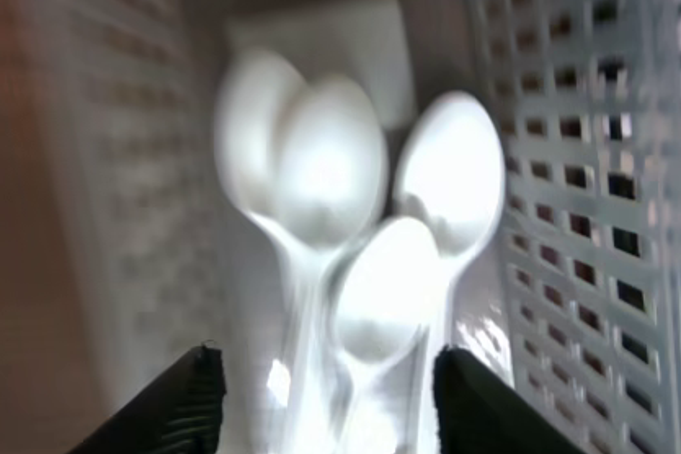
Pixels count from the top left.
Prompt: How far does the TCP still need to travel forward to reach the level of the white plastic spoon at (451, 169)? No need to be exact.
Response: ~10 cm

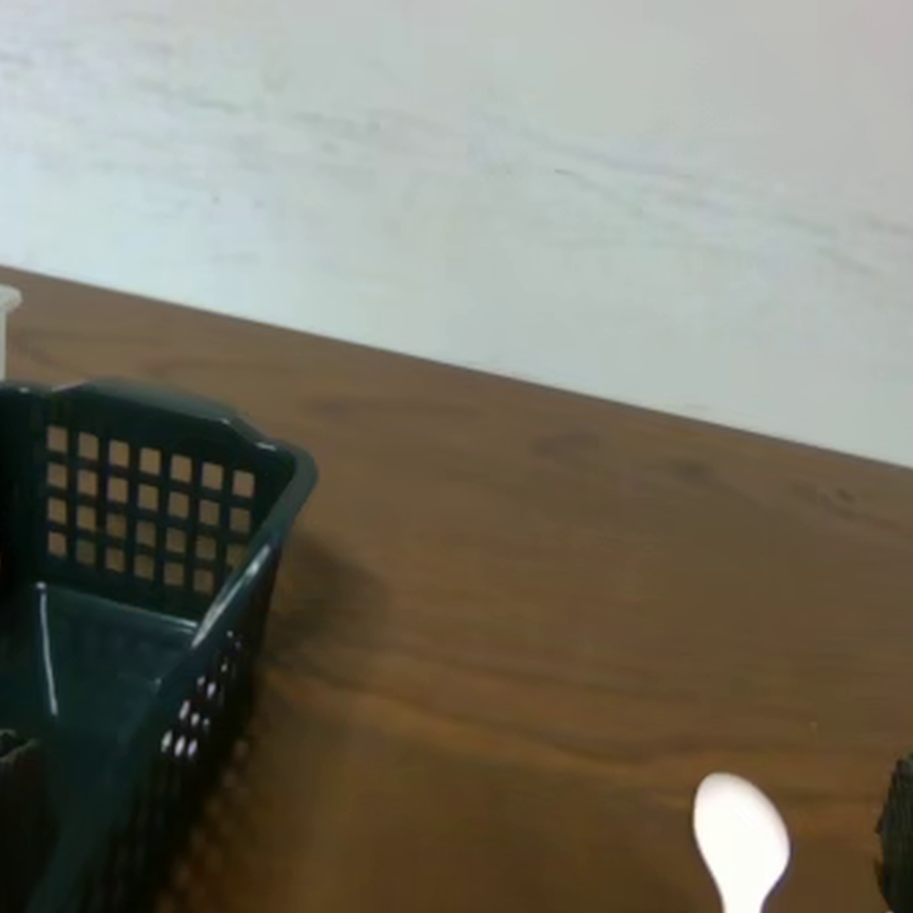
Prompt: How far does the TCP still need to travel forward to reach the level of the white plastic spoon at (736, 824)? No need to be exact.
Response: ~17 cm

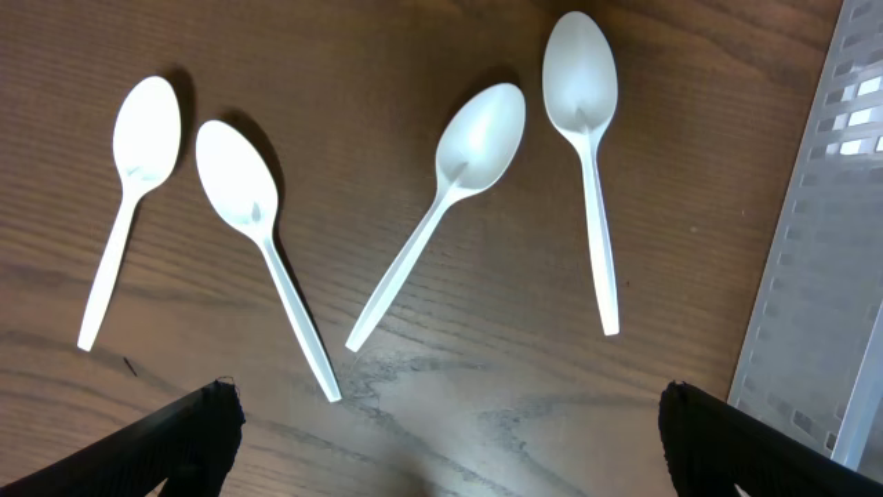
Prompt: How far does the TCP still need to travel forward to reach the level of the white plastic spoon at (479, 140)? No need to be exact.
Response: ~16 cm

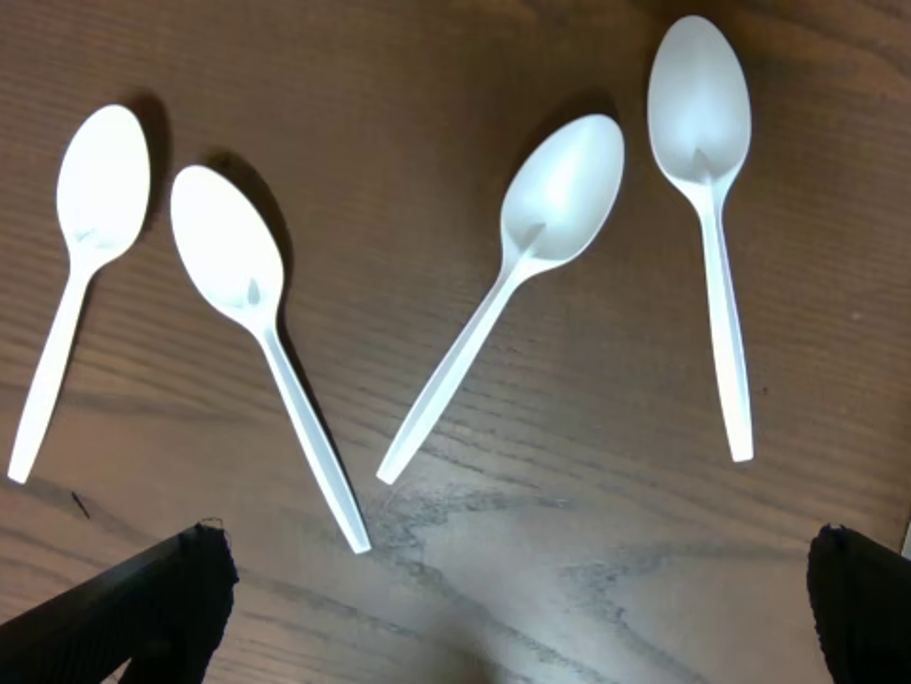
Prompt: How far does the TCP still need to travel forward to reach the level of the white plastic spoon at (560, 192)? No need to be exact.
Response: ~16 cm

